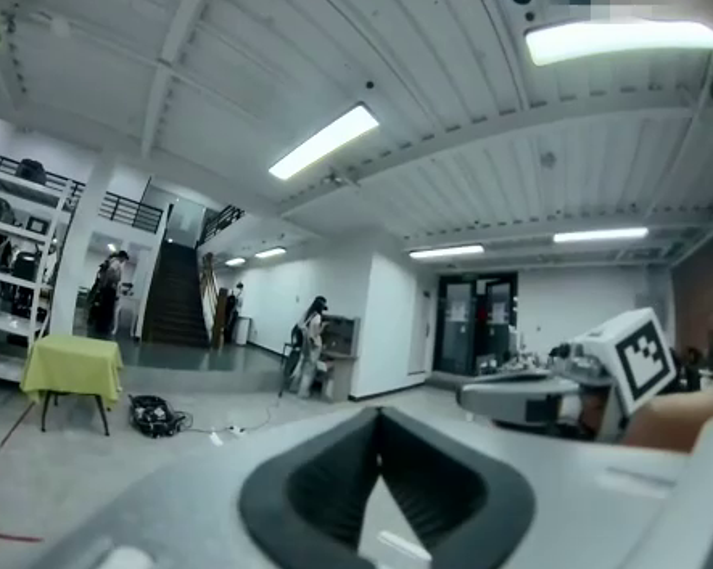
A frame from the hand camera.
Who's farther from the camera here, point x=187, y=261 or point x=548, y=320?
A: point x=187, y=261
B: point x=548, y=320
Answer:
A
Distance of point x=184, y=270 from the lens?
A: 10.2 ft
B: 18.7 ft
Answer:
B
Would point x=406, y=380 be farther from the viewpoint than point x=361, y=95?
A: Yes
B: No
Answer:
A
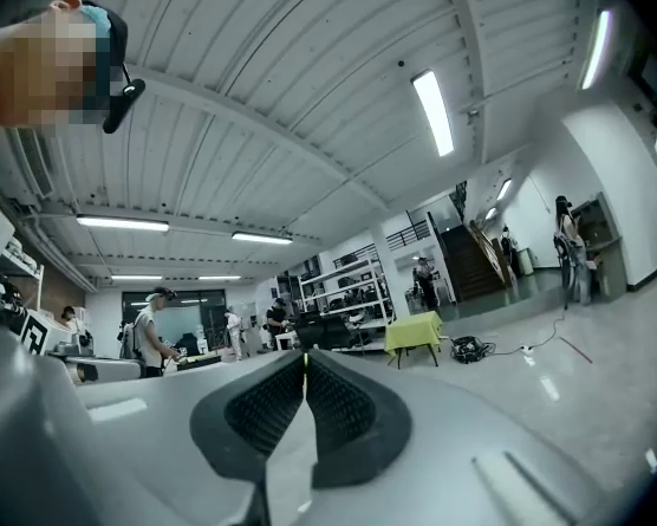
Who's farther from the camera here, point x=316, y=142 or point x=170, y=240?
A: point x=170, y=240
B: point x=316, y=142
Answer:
A
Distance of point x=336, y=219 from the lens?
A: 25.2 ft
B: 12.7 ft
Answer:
B
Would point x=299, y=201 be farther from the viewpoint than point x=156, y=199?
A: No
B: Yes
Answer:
B
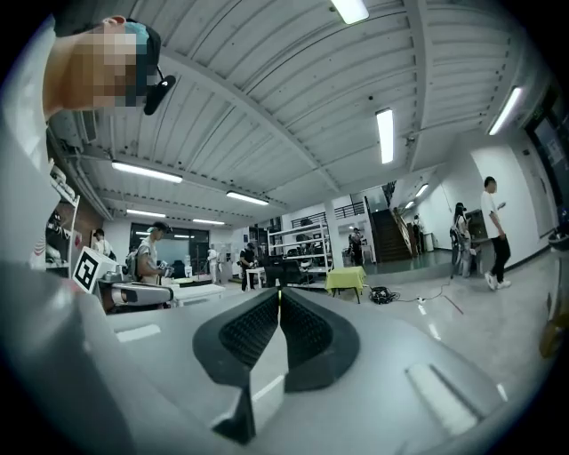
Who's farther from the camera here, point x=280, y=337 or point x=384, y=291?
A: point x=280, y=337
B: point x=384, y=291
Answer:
B
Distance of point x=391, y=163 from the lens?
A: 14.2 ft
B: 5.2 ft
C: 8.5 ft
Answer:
C
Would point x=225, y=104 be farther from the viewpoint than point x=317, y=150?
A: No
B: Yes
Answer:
A
